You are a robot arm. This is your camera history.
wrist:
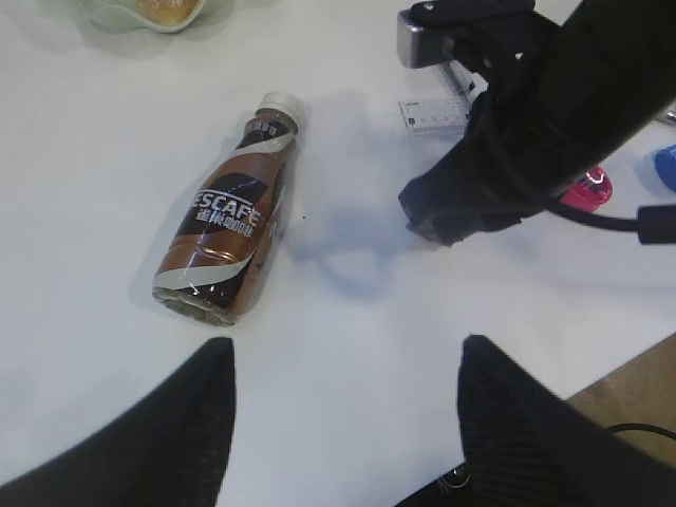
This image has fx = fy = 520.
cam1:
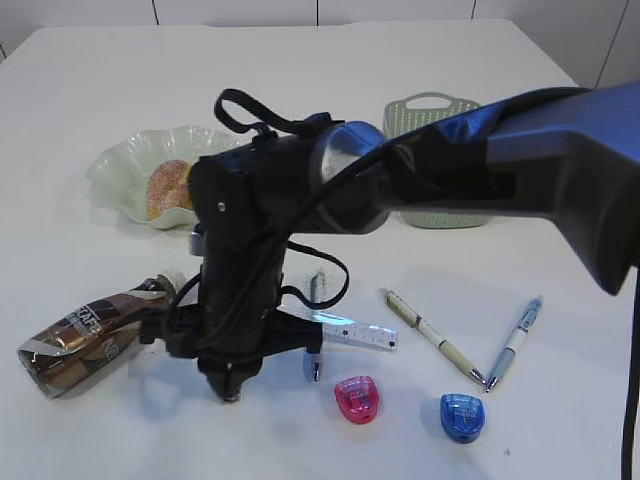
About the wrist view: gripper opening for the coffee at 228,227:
5.3 cm
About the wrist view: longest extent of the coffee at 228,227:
16.3 cm
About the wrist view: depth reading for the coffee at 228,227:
31.0 cm
